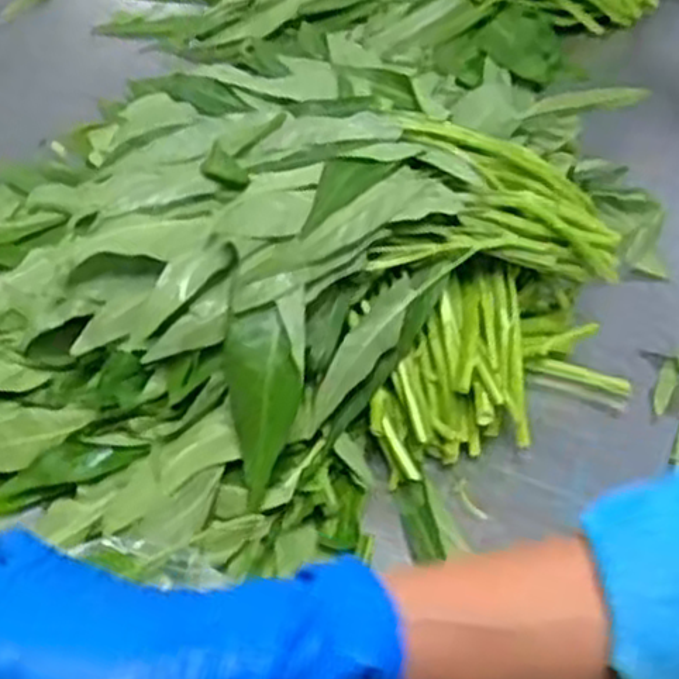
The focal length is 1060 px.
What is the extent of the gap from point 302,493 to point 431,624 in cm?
22.9

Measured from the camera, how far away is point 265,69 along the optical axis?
0.70 metres

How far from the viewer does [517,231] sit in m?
0.62

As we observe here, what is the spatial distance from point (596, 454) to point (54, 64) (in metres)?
0.55

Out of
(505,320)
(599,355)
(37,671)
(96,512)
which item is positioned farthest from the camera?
(599,355)

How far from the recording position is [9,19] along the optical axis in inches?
35.20

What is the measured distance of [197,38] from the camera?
2.853 ft

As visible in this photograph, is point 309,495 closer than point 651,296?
Yes

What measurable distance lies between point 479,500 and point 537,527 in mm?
36

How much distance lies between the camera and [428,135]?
2.010 ft

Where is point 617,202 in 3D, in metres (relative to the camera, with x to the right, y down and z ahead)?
(0.198, -0.098, 0.763)

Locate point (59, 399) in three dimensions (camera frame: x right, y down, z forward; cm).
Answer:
(-16.1, 3.5, 60.4)

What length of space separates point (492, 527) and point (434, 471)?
0.05 meters

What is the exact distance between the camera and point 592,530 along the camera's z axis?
0.38 metres

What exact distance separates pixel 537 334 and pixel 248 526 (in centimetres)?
24.3

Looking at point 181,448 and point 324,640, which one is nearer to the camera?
point 324,640

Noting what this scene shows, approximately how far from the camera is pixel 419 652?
0.36 m

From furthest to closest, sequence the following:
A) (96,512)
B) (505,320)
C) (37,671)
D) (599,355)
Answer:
(599,355)
(505,320)
(96,512)
(37,671)

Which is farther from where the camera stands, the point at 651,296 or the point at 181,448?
the point at 651,296

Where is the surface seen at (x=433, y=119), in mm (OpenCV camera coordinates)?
(56, -131, 626)

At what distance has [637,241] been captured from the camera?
0.76 meters

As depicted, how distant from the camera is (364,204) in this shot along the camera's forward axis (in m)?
0.55

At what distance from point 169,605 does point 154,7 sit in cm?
63.0
